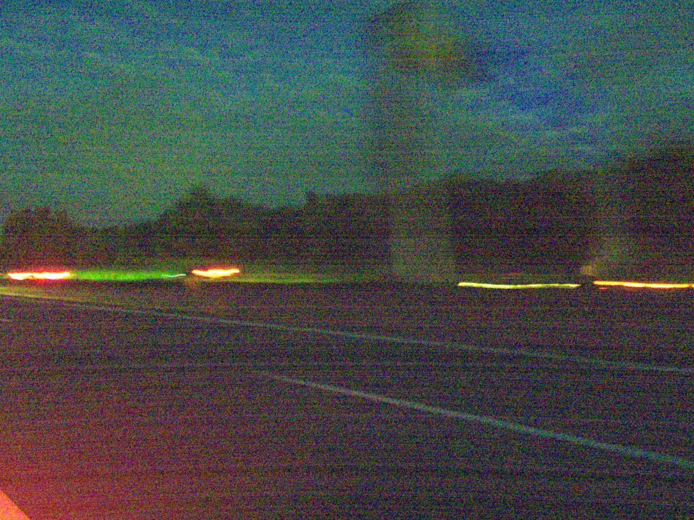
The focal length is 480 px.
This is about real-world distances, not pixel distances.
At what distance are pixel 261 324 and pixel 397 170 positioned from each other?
519 cm

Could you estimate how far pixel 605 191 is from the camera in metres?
28.4

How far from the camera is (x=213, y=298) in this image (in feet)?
52.3

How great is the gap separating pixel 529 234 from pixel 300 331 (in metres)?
27.2

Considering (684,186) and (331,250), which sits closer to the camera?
(684,186)

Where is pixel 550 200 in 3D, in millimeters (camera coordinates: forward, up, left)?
(33614, 4024, -14076)

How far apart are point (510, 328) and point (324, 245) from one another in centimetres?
3668

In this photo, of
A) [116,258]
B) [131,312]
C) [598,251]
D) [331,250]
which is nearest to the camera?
[131,312]

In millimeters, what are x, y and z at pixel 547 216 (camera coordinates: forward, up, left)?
(32306, 2816, -13350)

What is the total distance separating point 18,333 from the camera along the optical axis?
37.5 ft

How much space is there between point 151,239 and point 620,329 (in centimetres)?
6541

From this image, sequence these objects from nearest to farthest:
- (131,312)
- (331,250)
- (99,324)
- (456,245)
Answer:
(99,324)
(131,312)
(456,245)
(331,250)

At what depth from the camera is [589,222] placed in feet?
105

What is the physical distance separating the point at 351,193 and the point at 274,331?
46.9m

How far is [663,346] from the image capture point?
25.2ft

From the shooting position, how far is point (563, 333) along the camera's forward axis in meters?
8.68

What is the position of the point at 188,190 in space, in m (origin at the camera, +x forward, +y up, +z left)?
(63.17, 8.90, 20.94)

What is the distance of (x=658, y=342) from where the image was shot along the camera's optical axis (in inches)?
305

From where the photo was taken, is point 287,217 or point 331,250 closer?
point 331,250

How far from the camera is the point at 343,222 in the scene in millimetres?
44445

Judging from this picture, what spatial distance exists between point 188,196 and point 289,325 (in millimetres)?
55089

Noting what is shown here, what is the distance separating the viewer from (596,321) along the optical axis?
8.44 meters

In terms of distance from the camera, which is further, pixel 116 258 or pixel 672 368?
pixel 116 258
